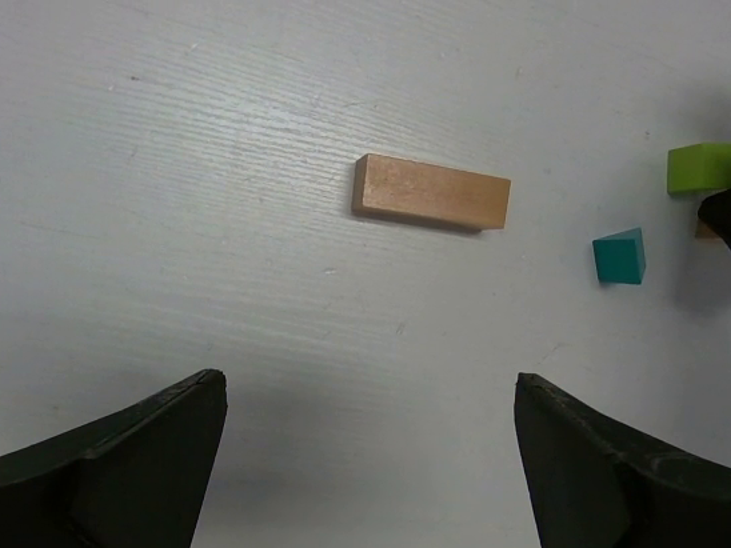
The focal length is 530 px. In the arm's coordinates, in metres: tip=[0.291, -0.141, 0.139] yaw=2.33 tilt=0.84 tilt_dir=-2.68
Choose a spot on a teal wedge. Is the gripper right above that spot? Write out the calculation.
Teal wedge: at (619, 256)
Where the gripper would land: (301, 334)
Gap right in the image ≈ 0.176 m
Gap up in the image ≈ 0.042 m
Image right, in the arm's axes = (cos(yaw), sin(yaw)) = (cos(2.33), sin(2.33)) = (-0.688, 0.725)
Image up, in the arm's axes = (-sin(yaw), cos(yaw)) = (-0.725, -0.688)
Move = gap right × image right + gap up × image up = 0.176 × (-0.688, 0.725) + 0.042 × (-0.725, -0.688) = (-0.152, 0.099) m
New position = tip + move = (0.291, -0.141) + (-0.152, 0.099) = (0.139, -0.042) m
Distance to move = √((-0.152)² + 0.099²) = 0.181 m
Lined up (within 0.02 m)? 0.181 ≥ 0.02, so no
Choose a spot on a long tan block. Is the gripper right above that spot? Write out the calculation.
Long tan block: at (431, 194)
Where the gripper would land: (301, 334)
Gap right in the image ≈ 0.059 m
Gap up in the image ≈ 0.069 m
Image right, in the arm's axes = (cos(yaw), sin(yaw)) = (cos(2.33), sin(2.33)) = (-0.688, 0.725)
Image up, in the arm's axes = (-sin(yaw), cos(yaw)) = (-0.725, -0.688)
Move = gap right × image right + gap up × image up = 0.059 × (-0.688, 0.725) + 0.069 × (-0.725, -0.688) = (-0.091, -0.005) m
New position = tip + move = (0.291, -0.141) + (-0.091, -0.005) = (0.200, -0.146) m
Distance to move = √((-0.091)² + (-0.005)²) = 0.091 m
Lined up (within 0.02 m)? 0.091 ≥ 0.02, so no
